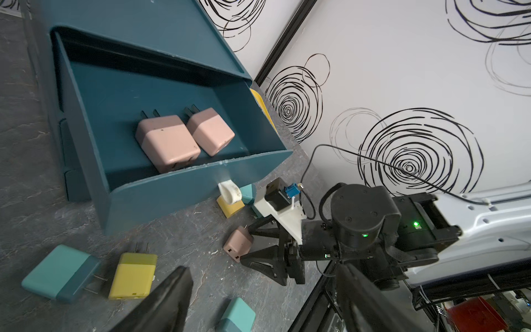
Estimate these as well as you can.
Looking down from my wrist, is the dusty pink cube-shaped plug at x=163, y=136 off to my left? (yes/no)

yes

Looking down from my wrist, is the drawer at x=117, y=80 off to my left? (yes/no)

yes

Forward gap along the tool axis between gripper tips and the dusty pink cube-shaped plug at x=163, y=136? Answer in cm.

10.3 cm along the approach axis.

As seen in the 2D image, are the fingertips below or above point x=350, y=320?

In the 2D image, the fingertips are above point x=350, y=320.

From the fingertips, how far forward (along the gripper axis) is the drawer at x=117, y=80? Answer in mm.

Roughly 157 mm.

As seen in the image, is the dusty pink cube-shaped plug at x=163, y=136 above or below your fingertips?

The dusty pink cube-shaped plug at x=163, y=136 appears above the fingertips in the image.

